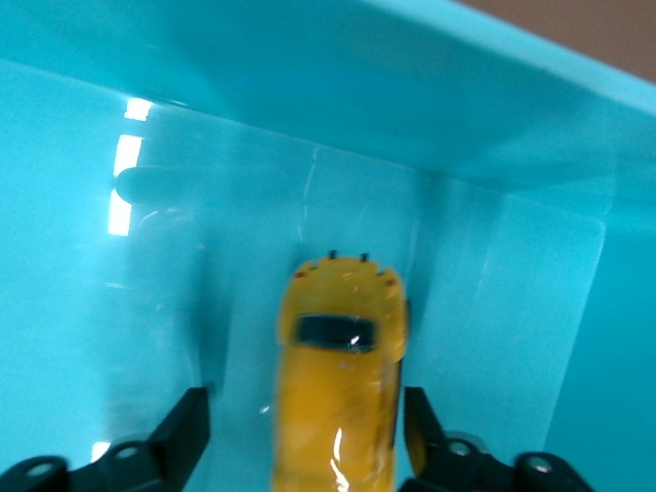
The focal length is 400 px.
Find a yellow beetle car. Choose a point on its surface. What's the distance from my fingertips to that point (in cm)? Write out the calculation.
Where the fingertips would meet: pixel (306, 400), depth ~ 16.4 cm
Yellow beetle car: pixel (341, 400), depth ~ 12.6 cm
Ahead = object depth - fingertip depth = 12.6 - 16.4 = -3.8 cm
Right of the fingertips ~ 1.4 cm
Down from the fingertips ~ -1.4 cm
Total distance = sqrt(ahead**2 + right**2 + down**2) = sqrt((-3.8)**2 + 1.4**2 + (-1.4)**2) = 4.3 cm
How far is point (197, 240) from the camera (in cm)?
14.4
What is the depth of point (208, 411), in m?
0.156
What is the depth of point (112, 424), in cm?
14.8
